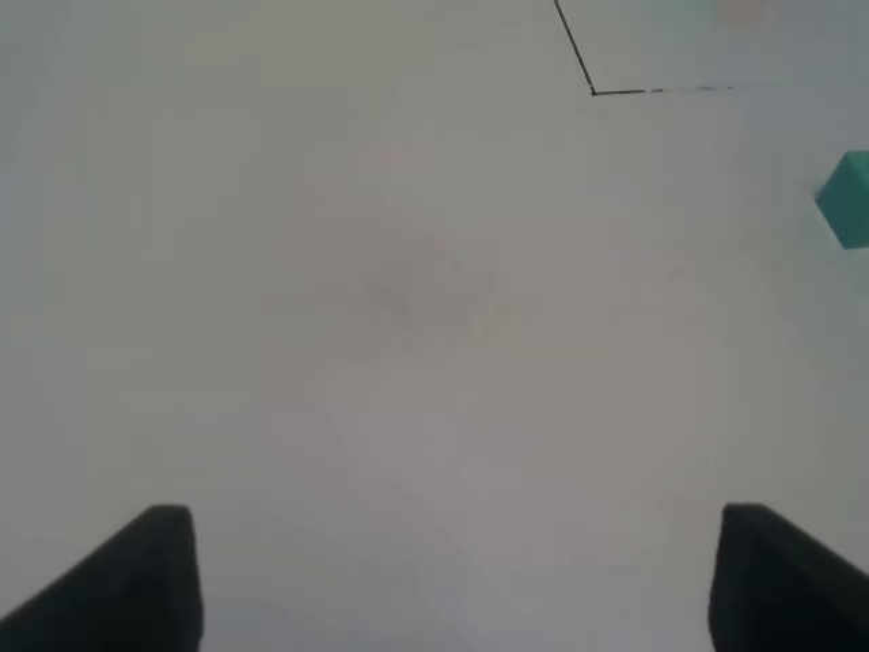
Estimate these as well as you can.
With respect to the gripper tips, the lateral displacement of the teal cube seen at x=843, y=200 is 22 centimetres to the right.
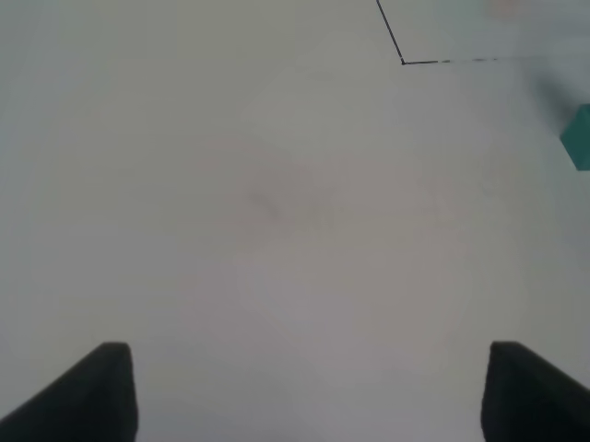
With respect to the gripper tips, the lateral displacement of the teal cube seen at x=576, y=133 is 23 centimetres to the right.
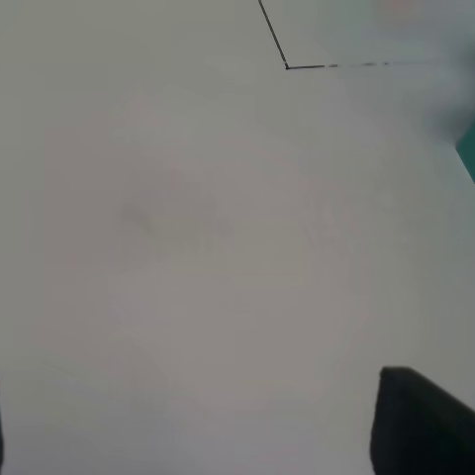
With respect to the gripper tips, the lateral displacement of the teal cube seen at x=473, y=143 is 23 centimetres to the right.
